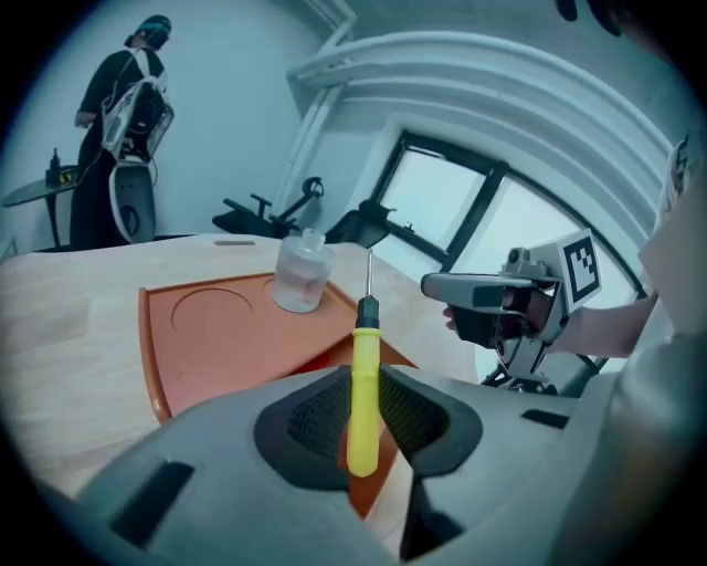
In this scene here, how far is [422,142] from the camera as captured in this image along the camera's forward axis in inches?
43.99

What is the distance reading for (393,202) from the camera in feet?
4.325

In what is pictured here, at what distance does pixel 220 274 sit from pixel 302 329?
0.680 feet

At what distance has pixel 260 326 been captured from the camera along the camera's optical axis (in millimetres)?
227

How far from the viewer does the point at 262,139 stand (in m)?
1.131

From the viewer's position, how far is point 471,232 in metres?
1.024

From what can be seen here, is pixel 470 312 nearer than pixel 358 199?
Yes

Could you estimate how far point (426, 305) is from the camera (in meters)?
0.623

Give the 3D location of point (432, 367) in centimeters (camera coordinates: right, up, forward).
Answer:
(16.4, -18.3, 32.5)

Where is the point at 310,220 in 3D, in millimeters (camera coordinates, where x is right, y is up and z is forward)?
(-419, 574, 1427)

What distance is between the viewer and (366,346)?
0.355ft

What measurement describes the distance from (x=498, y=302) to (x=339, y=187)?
1.375m

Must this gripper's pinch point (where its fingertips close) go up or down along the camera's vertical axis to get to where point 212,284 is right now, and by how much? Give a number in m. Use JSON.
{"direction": "up", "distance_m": 0.052}

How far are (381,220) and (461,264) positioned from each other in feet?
2.127

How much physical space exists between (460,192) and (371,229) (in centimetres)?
72.2

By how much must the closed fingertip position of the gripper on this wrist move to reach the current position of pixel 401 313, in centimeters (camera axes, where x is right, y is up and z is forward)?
(12.4, -3.5, 37.6)

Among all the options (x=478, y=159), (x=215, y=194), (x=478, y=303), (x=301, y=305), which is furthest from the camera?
(x=215, y=194)

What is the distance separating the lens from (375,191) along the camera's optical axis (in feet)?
4.461

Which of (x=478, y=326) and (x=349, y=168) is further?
(x=349, y=168)

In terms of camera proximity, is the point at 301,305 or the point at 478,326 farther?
the point at 301,305

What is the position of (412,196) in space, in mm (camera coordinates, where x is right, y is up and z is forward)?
(446, 710, 1225)

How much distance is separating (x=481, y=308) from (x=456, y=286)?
3.0 centimetres

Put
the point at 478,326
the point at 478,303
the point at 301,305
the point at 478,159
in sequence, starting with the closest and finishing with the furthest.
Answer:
the point at 478,303 → the point at 478,326 → the point at 301,305 → the point at 478,159

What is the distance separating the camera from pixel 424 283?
0.157 metres

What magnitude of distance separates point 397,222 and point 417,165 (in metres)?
0.518

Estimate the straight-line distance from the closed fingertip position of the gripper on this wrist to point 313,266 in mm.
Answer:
163

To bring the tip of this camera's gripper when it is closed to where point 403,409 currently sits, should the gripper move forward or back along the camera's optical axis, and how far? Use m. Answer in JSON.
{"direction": "back", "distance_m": 0.033}
